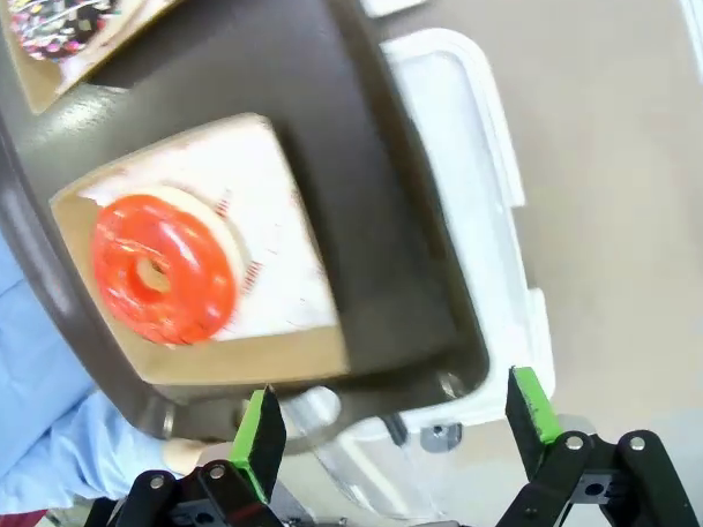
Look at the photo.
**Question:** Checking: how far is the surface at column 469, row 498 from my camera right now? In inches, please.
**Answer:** 24.9 in.

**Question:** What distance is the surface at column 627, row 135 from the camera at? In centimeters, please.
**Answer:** 34.0 cm.

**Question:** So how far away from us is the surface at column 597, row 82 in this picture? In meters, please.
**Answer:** 0.325 m.

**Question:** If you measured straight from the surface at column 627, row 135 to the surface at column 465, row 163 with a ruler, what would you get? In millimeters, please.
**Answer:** 175 mm.

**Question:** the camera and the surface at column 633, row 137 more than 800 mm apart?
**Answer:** No.

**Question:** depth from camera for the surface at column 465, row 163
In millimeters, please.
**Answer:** 380 mm.

